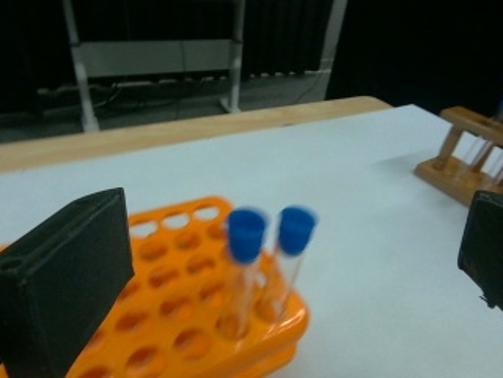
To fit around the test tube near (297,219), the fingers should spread 15 mm.
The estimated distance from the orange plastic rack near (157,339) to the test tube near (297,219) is 92 mm.
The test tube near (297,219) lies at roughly 148 mm from the camera.
